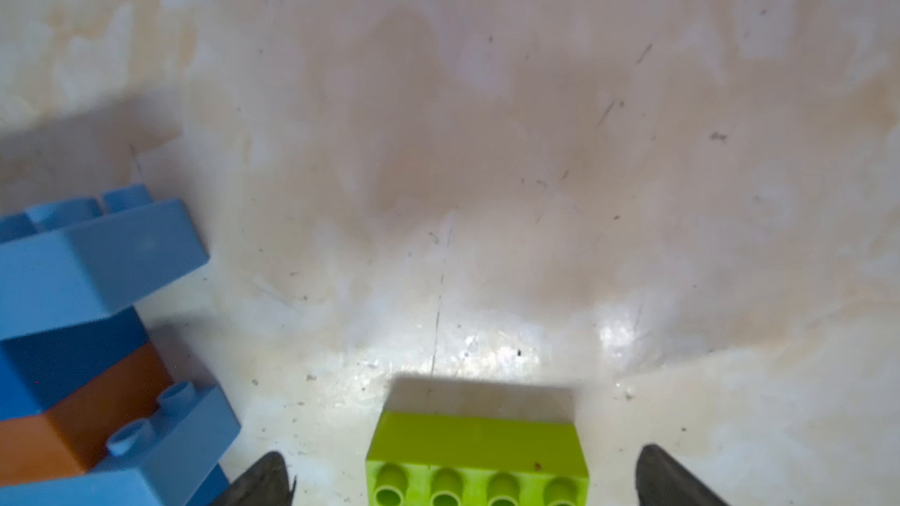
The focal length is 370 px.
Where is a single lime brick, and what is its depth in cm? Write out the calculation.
Location: (476, 489)
Endpoints: (366, 480), (586, 496)
Apparent size = sqrt((586 - 366)^2 + (496 - 480)^2) = 221 px
Physical size ≈ 6.4 cm
Distance = focal length * physical size / apparent size = 370 * 6.4 / 221 = 10.7 cm
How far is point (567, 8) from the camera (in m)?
0.084
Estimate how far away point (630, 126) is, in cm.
9.1
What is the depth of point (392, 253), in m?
0.106
